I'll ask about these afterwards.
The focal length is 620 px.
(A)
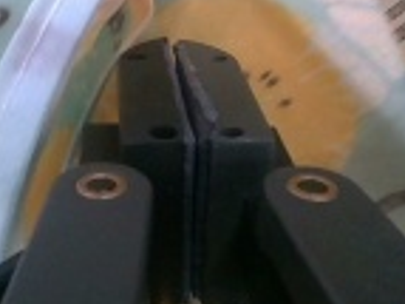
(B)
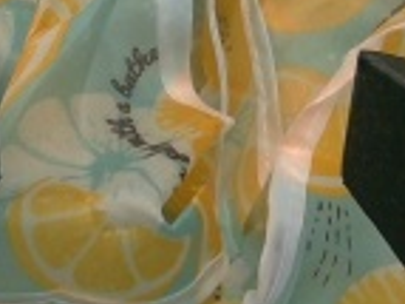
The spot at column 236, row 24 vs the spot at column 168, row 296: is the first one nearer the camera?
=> No.
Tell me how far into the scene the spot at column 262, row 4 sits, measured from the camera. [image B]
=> 174 millimetres.
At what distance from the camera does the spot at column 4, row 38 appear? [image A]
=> 61 millimetres.
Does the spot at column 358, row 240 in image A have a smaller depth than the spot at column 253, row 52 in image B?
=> Yes.
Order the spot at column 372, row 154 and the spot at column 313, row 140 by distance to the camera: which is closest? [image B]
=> The spot at column 372, row 154.
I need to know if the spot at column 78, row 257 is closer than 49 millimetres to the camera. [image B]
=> No.
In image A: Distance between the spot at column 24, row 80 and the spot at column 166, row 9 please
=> 50 millimetres.
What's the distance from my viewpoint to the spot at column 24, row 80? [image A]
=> 60 millimetres.
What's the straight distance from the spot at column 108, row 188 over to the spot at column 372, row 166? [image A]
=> 54 millimetres.
